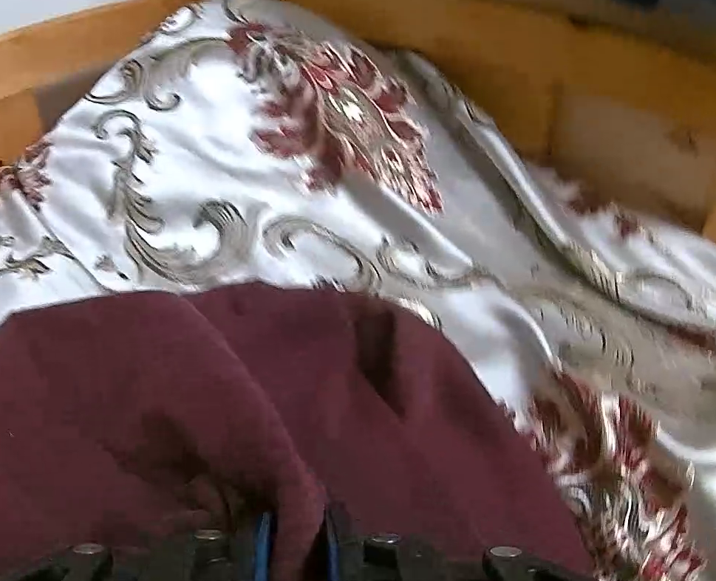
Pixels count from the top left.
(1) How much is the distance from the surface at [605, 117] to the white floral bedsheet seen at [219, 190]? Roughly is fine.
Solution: approx 30 centimeters
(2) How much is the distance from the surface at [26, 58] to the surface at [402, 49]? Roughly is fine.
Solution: approx 32 centimeters
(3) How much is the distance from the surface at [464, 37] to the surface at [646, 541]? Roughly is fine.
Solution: approx 38 centimeters
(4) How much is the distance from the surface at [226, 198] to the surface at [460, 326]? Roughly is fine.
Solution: approx 16 centimeters
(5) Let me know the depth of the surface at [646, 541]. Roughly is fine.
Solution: Around 21 centimeters.
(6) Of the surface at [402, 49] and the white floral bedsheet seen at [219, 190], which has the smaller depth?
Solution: The white floral bedsheet seen at [219, 190].
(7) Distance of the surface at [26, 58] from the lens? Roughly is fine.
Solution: It's 38 centimeters away.
